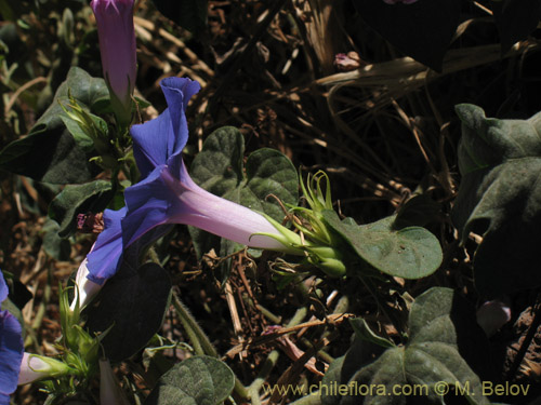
Could you tell me the width of the heart-shaped leaf at (239,186)?
A: 66 millimetres
B: 143 millimetres
C: 308 millimetres
D: 31 millimetres
D: 31 millimetres

Work out whether the heart-shaped leaf at (239,186) or the flower tube at (176,194) is the more distant one.
A: the flower tube
B: the heart-shaped leaf
B: the heart-shaped leaf

